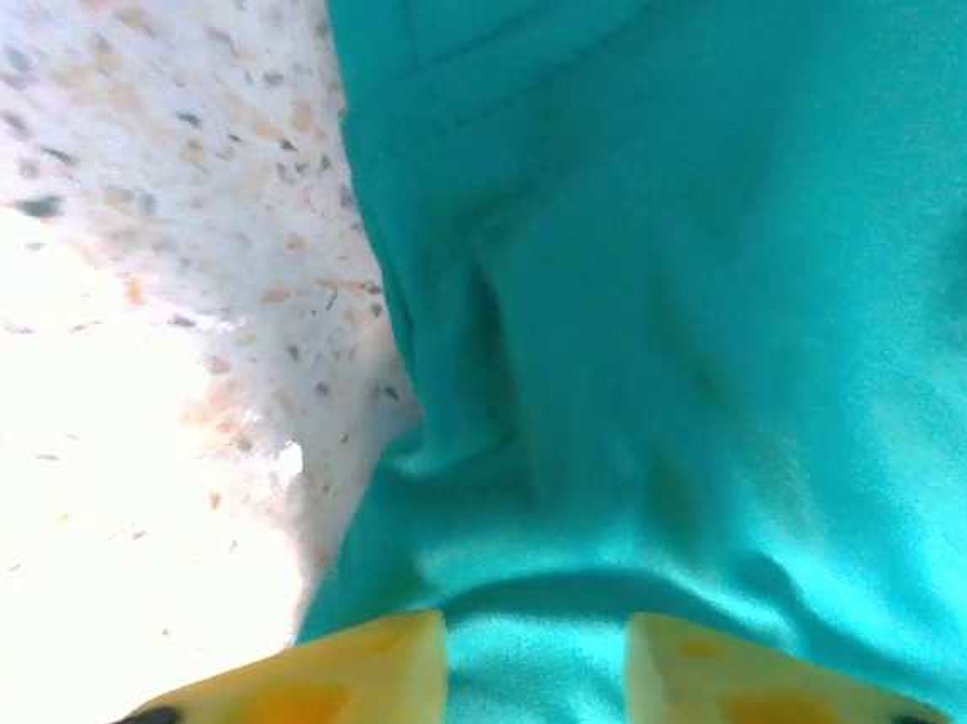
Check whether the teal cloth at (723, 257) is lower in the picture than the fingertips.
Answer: No
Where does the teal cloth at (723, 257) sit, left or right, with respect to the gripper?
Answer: Right
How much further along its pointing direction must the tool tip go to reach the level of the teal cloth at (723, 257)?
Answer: About 0.016 metres
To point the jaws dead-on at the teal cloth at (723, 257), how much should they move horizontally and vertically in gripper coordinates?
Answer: Right 0.023 metres, up 0.052 metres
